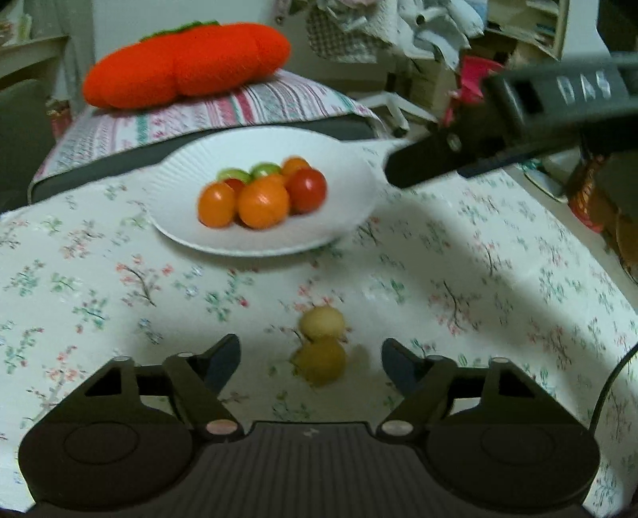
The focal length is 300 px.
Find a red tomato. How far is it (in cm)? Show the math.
Pixel: (306, 186)
Opposite edges: (302, 169), (313, 211)
Span in the image = √((313 - 302)² + (211 - 169)²) = 43 px
Physical span ≈ 3.7 cm
Depth = focal length · physical span / span in the image = 300 · 3.7 / 43 = 25.8 cm
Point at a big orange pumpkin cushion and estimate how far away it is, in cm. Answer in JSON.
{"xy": [204, 60], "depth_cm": 30.6}
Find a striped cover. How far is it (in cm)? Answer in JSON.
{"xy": [289, 98], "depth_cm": 40.1}
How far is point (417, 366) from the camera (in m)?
0.101
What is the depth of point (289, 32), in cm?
141.1
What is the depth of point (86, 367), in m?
0.162
